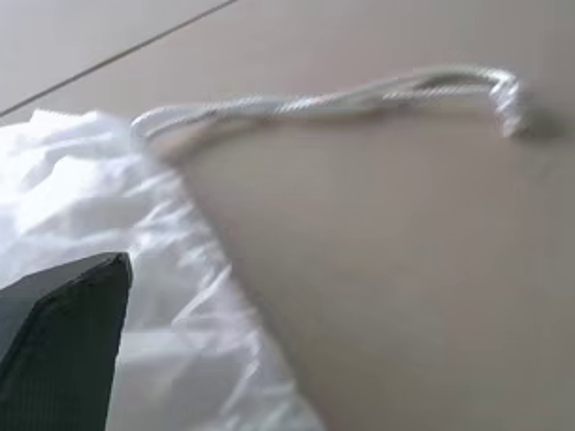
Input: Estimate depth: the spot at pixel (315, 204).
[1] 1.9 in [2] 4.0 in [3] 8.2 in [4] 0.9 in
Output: [3]
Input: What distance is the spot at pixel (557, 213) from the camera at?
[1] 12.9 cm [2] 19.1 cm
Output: [2]
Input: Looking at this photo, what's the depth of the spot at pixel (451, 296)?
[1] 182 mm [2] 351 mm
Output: [1]
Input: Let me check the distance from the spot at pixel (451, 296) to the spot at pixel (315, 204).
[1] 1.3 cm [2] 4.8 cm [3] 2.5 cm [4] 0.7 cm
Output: [2]
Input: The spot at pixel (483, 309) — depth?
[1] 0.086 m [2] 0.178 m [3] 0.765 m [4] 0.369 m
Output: [2]
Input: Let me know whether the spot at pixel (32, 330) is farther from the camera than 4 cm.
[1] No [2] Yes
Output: [2]
